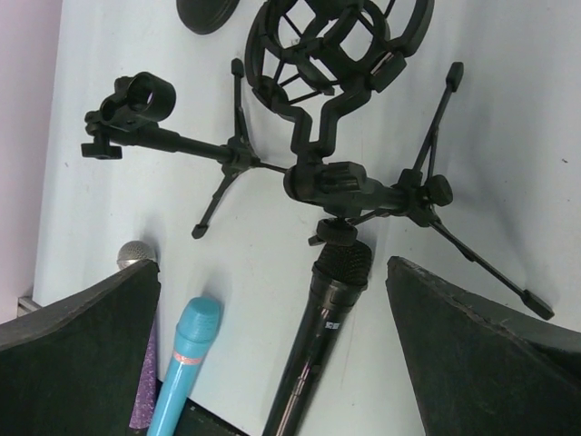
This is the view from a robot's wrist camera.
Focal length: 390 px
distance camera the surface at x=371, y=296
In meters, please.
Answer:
0.354 m.
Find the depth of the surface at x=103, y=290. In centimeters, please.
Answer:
10.4 cm.
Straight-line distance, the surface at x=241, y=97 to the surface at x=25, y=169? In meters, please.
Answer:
0.574 m.
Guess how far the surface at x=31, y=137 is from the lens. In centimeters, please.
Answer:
76.3 cm.
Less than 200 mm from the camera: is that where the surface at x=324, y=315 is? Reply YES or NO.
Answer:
NO.
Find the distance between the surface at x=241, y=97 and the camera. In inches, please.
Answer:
17.8 in.
